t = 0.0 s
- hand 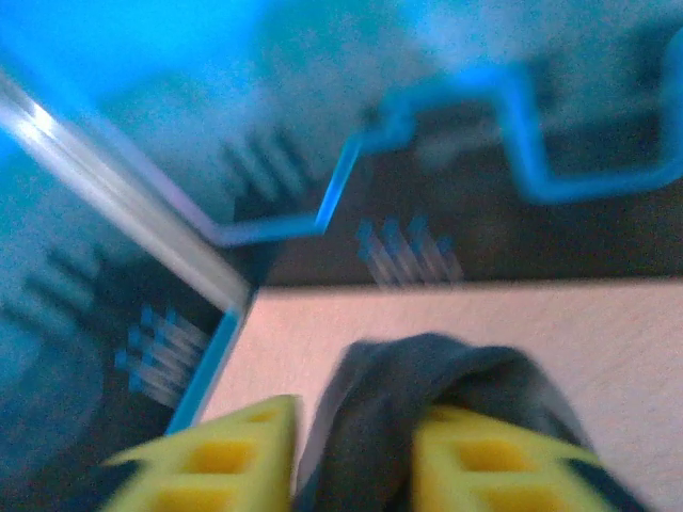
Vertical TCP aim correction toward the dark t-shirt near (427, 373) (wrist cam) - Up
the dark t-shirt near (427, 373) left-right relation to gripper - Right
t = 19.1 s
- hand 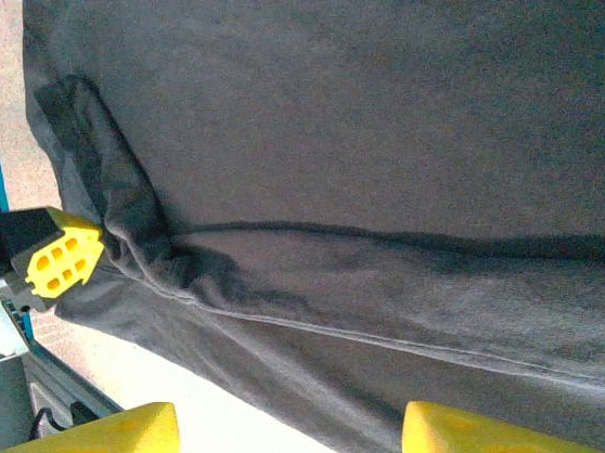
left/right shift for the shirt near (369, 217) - Right 0.038 meters
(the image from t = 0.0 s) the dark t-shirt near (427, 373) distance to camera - 0.081 meters
